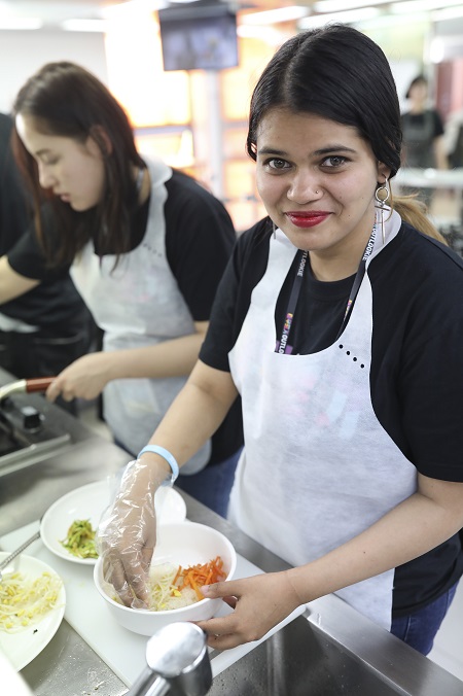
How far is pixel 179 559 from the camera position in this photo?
3.45 feet

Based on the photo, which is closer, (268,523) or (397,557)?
(397,557)

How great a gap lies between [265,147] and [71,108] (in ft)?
2.39

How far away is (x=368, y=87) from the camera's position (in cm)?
81

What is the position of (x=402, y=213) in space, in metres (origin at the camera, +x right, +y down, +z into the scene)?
(0.30, -0.23, 1.03)

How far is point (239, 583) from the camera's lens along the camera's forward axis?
0.86 m

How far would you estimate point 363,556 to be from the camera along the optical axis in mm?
886

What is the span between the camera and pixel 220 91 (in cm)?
622

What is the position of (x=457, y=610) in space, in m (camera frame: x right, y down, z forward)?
(0.80, 0.93, 2.12)

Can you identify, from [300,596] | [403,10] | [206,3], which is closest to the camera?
[300,596]

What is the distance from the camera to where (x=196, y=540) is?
3.47 feet

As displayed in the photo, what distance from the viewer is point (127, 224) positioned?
1518 mm

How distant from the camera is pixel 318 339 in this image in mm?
987

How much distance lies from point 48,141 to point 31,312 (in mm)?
1020

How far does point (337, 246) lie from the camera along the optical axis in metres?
0.96

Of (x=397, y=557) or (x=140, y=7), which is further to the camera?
(x=140, y=7)

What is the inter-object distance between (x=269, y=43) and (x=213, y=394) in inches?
242

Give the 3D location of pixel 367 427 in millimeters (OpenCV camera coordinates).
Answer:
(209, 122, 917)

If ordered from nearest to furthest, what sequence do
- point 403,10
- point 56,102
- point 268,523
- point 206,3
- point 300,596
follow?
point 300,596, point 268,523, point 56,102, point 206,3, point 403,10

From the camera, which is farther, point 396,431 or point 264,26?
point 264,26

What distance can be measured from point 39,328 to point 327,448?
5.39 feet

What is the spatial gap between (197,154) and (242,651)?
20.3 ft

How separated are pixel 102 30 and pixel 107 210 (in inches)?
195
